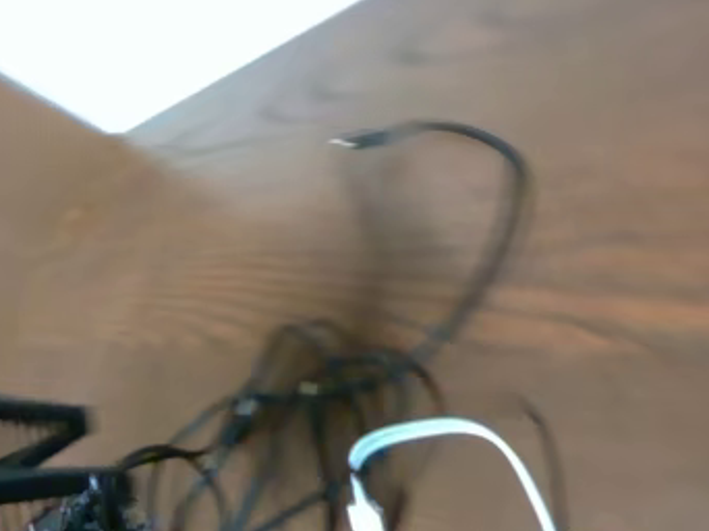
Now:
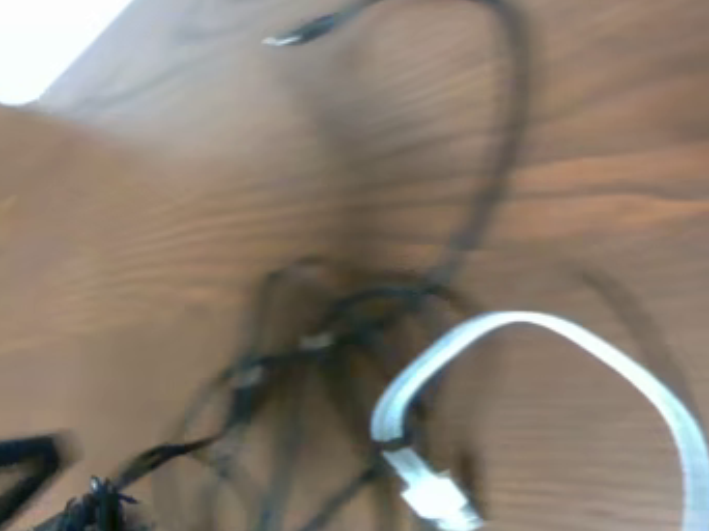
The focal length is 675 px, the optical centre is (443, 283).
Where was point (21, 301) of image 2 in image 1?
[66, 302]
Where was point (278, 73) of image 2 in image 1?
[336, 166]
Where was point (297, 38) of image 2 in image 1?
[356, 144]
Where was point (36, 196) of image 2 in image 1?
[105, 214]
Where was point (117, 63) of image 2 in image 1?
[207, 121]
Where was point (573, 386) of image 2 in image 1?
[494, 464]
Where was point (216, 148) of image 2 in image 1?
[270, 213]
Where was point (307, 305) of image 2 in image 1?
[311, 359]
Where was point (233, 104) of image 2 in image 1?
[293, 181]
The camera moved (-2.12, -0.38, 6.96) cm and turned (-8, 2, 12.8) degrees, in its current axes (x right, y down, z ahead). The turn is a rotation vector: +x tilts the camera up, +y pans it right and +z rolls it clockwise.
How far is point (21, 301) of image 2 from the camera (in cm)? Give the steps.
In image 1: (66, 302)
Lens distortion: small
Corrected for the turn = (66, 302) rotated by (8, -2, -12.8) degrees = (39, 295)
Shift in x = 39 - 21 = 18 px
Pixels from centre = 39 - 443 = -404 px
Depth = (focal length * move right - pixels from centre * move ahead) / shift = (675 * (-2.12) - (-404) * 6.96) / 18 = (-1431 - (-2811.84)) / 18 = 1380.84 / 18 = 76.7 cm
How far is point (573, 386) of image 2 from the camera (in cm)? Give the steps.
In image 1: (494, 464)
Lens distortion: small
Corrected for the turn = (494, 464) rotated by (8, -2, -12.8) degrees = (497, 354)
Shift in x = 497 - 573 = -76 px
Pixels from centre = 497 - 443 = 54 px
Depth = (focal length * move right - pixels from centre * move ahead) / shift = (675 * (-2.12) - 54 * 6.96) / (-76) = (-1431 - 375.84) / (-76) = -1806.84 / (-76) = 23.8 cm
